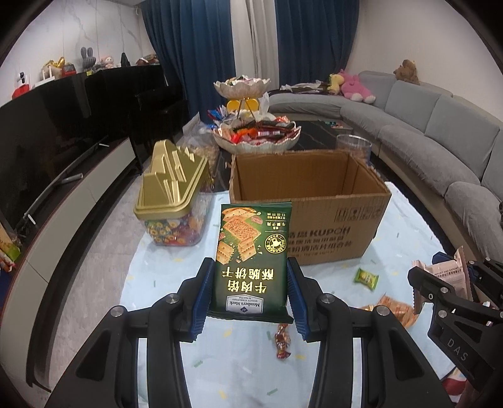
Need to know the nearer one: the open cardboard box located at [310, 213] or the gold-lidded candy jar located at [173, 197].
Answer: the open cardboard box
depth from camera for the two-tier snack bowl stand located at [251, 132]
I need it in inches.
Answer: around 21 inches
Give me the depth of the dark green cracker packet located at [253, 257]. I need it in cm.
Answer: around 11 centimeters
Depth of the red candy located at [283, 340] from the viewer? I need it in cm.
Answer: around 22 centimeters
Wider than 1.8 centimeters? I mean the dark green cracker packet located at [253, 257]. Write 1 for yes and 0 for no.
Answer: 1
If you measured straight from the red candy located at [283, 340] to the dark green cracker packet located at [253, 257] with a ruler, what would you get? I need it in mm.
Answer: around 185 millimeters
